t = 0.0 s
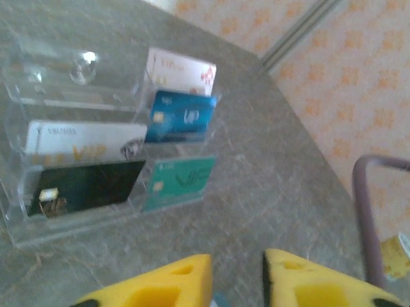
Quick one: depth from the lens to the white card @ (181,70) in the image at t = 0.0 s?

Around 30.4 cm

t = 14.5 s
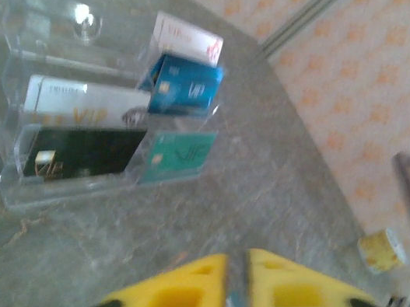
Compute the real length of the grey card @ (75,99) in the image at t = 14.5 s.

Around 9.1 cm

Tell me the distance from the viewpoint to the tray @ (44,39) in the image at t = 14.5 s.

Around 20.2 cm

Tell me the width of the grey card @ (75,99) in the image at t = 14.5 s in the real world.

Around 3.0 cm

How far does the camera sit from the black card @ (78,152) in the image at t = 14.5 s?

Around 22.0 cm

